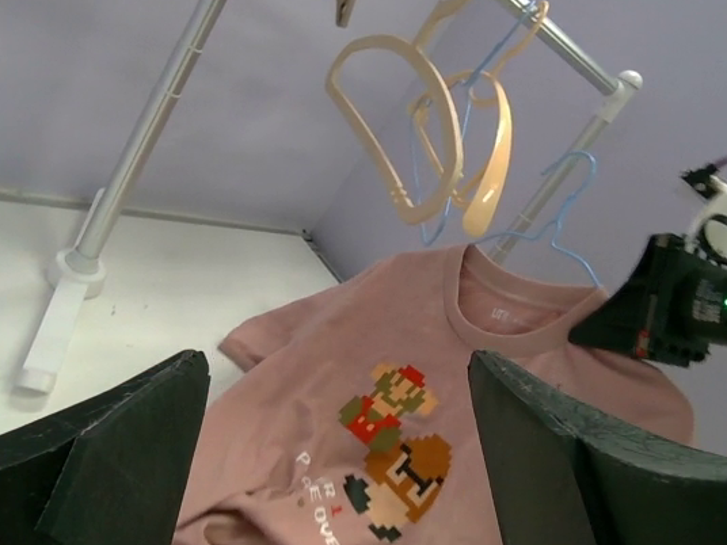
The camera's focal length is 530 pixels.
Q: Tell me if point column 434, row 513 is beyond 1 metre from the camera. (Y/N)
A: N.
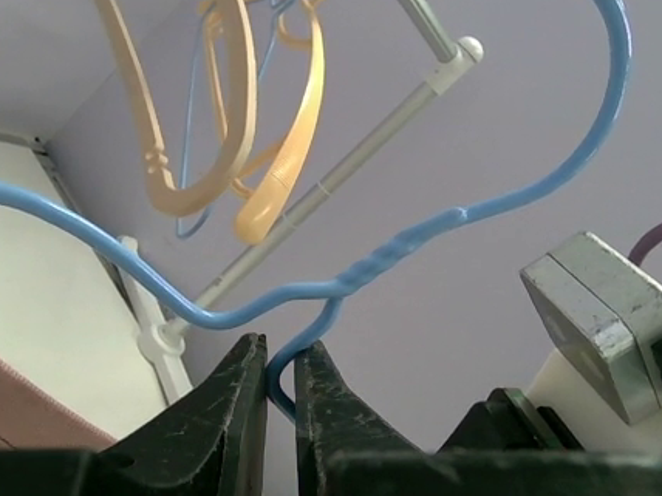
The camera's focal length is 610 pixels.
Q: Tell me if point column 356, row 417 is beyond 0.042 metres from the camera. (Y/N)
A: Y.
